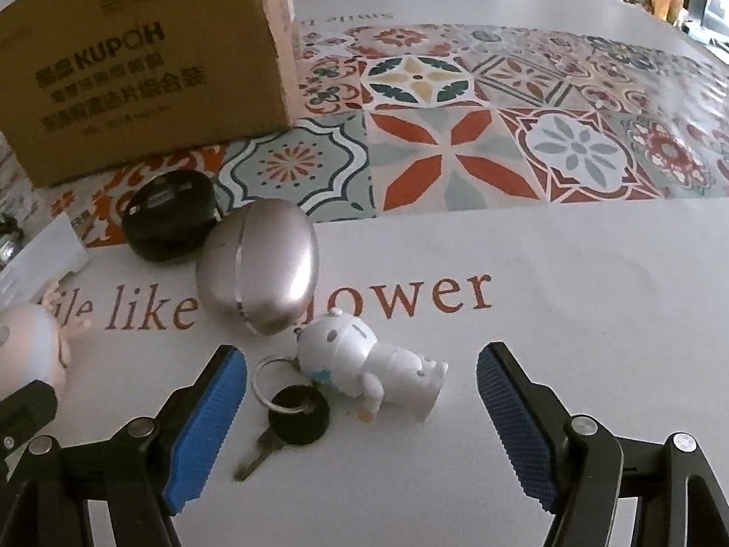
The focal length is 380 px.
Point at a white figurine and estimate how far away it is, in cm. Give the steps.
Location: (339, 352)
Edges: (298, 336), (433, 406)
Apparent span = √((433 − 298)² + (406 − 336)²) = 152 px
Physical span ≈ 4.9 cm
Depth = focal length × physical span / apparent span = 380 × 4.9 / 152 = 12.3 cm
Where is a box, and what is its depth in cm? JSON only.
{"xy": [156, 44], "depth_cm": 16.9}
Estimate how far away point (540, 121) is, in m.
0.233
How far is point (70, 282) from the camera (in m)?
0.175
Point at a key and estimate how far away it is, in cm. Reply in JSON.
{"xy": [304, 427], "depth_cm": 12.2}
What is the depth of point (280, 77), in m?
0.203
